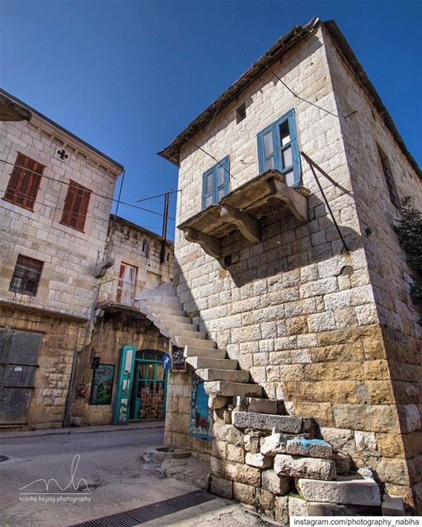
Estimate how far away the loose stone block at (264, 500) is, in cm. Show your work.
Edges: (261, 488), (261, 509)
True size ≈ 23.4 cm
Size in the image = 509 − 488 = 21 px
Focal length ≈ 300 px
Depth = focal length × true size ÷ size in the image = 300 × 23.4 ÷ 21 = 334.3 cm
